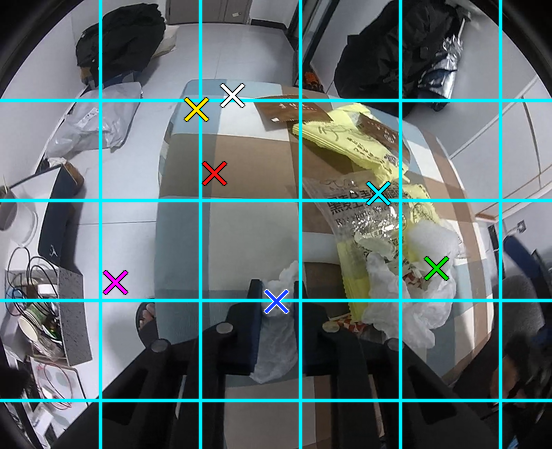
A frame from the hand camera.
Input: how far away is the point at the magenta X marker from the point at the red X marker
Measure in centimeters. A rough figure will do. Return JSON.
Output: {"value_cm": 51}
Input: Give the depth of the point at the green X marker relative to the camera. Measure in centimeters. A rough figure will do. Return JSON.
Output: {"value_cm": 10}
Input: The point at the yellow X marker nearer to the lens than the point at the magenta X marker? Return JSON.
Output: {"value": true}
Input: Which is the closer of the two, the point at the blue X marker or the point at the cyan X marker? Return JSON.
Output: {"value": "point at the blue X marker"}
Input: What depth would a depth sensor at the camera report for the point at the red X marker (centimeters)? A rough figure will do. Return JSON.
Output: {"value_cm": 14}
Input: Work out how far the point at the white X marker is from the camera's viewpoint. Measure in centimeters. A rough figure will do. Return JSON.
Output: {"value_cm": 18}
